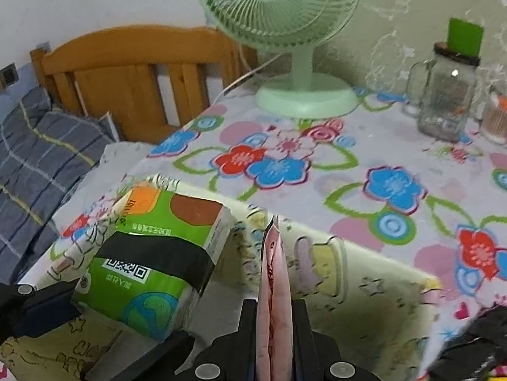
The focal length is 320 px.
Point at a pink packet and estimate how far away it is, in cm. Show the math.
Pixel: (275, 344)
Edge pixels: (256, 357), (293, 357)
Span in the image = 293 - 256 = 37 px
Actual span: about 1.0 cm
Depth = focal length * actual span / span in the image = 320 * 1.0 / 37 = 8.6 cm
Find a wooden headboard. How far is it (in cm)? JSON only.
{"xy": [100, 72], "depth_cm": 76.7}
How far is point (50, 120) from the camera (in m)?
0.811
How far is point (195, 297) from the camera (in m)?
0.135
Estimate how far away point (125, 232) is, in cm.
14.0
